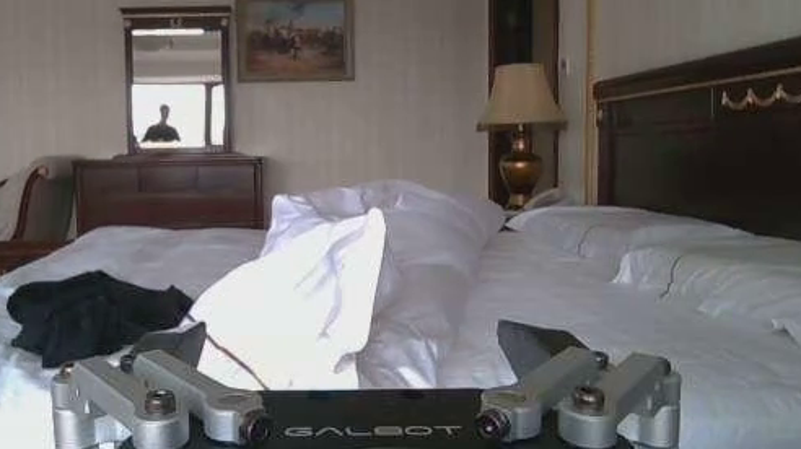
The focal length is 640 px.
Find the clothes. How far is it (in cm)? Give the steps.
Location: (90, 313)
Edge pixels: (22, 329), (189, 297)
Size in the image = sqrt((189 - 22)^2 + (329 - 297)^2) = 170 px
Real size: about 29.5 cm
Distance = focal length * real size / size in the image = 640 * 29.5 / 170 = 111.1 cm
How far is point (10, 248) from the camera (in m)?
2.432
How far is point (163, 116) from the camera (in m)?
4.358
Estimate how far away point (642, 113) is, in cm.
240.1
